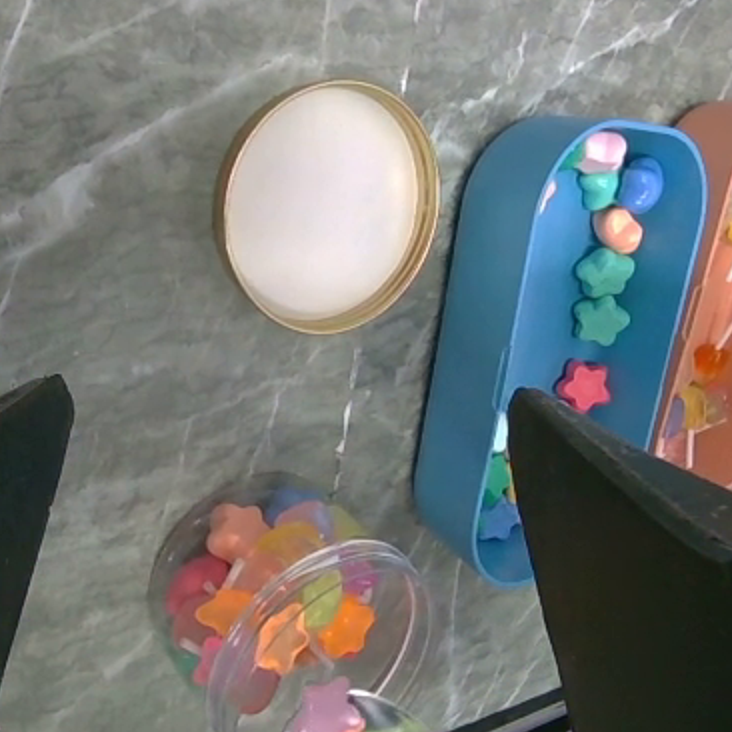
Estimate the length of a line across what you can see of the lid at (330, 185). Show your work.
Actual size ≈ 8.6 cm
Edge pixels: (310, 330), (345, 81)
Size in pixels = sqrt((345 - 310)^2 + (330 - 81)^2) = 251 px
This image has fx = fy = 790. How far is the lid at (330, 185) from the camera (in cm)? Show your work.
Distance = focal length * actual size / size in pixels = 790 * 8.6 / 251 = 27.1 cm
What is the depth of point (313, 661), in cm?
25.9
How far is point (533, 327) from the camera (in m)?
0.340
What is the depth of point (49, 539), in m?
0.251
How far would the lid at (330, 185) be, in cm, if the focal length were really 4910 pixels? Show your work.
Distance = focal length * actual size / size in pixels = 4910 * 8.6 / 251 = 168.2 cm
